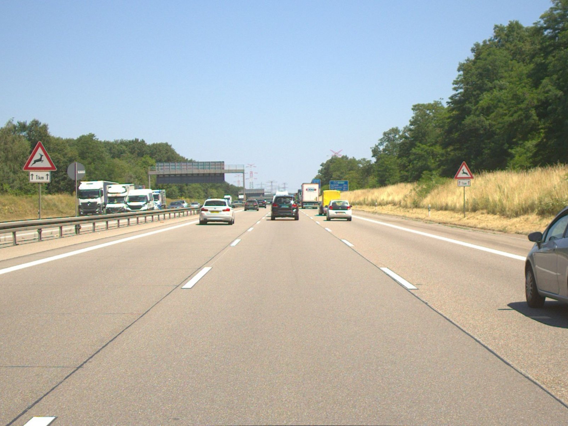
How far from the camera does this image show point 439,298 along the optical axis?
18.0 m

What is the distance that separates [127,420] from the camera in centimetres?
822

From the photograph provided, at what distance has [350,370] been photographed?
10.5 metres

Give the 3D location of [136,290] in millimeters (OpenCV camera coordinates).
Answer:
(-2327, 1214, 19277)

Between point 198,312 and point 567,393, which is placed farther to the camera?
point 198,312

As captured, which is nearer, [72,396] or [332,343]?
[72,396]

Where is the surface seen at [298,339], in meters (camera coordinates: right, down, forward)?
(0.15, 1.32, 12.78)

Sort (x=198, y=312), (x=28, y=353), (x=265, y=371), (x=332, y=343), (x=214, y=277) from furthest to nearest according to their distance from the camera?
(x=214, y=277)
(x=198, y=312)
(x=332, y=343)
(x=28, y=353)
(x=265, y=371)

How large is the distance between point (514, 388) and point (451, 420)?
150 cm

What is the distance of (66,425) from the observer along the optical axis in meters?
7.97

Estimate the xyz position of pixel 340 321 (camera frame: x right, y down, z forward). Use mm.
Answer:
(683, 1305, 14788)

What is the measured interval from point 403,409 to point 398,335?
4.66m

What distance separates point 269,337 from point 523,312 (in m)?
4.34

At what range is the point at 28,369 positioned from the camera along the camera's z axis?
1061cm

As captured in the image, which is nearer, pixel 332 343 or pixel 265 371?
pixel 265 371

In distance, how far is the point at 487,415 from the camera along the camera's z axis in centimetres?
843

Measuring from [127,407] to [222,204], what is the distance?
57613mm

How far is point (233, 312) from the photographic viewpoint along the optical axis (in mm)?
15811

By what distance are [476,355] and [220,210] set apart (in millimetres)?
54792

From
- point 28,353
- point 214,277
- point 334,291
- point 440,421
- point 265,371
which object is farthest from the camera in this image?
point 214,277

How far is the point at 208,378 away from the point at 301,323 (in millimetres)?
4537

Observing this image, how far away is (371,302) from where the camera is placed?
679 inches

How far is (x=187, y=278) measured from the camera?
22.2 meters
